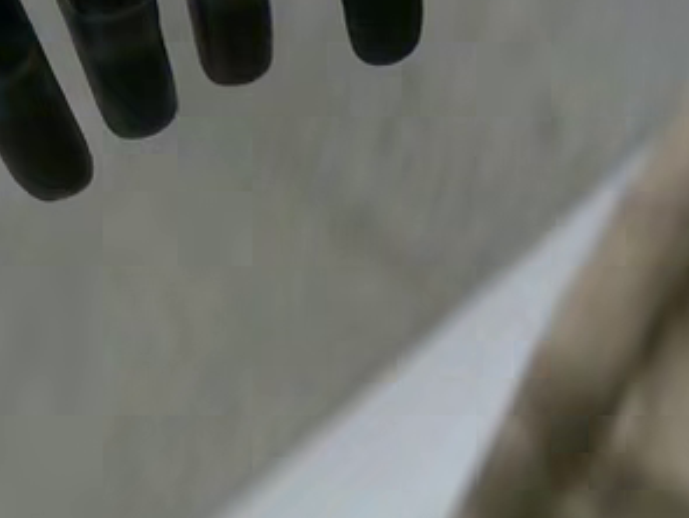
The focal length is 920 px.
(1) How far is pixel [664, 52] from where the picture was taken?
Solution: 787 mm.
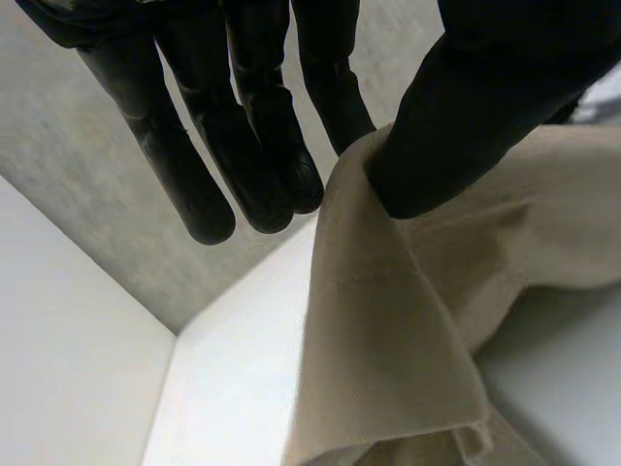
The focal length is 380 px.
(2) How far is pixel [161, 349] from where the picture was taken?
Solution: 747 mm.
